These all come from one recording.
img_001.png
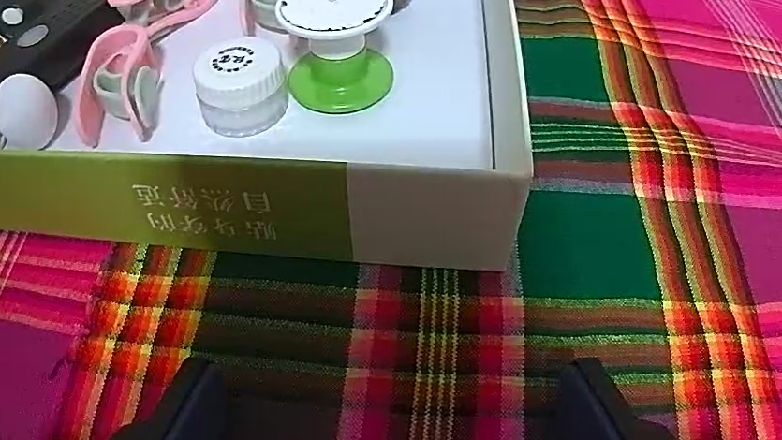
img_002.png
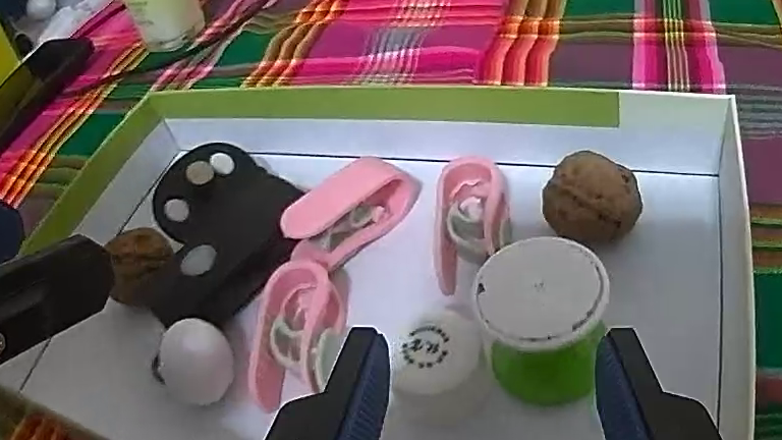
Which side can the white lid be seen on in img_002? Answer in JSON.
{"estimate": "right"}
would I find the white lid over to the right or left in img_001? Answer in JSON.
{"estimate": "left"}
